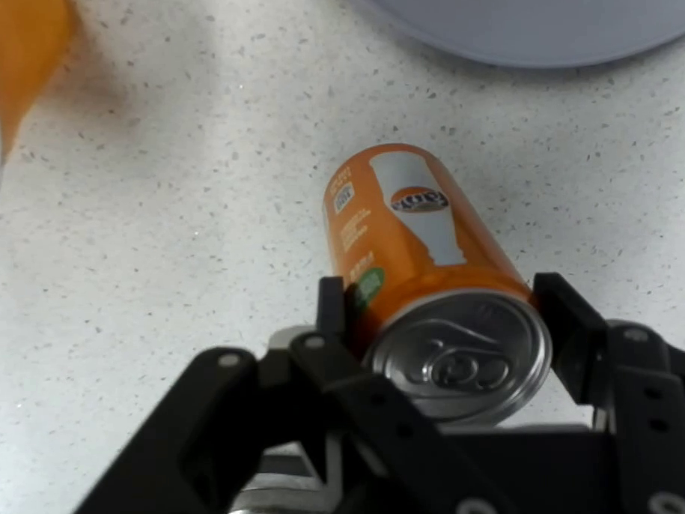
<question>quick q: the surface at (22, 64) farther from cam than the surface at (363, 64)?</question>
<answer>No</answer>
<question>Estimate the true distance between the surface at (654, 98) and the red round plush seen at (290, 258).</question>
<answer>I can't tell, because I don't see any red round plush.</answer>
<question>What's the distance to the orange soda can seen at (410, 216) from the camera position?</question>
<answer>Approx. 0.169 meters</answer>
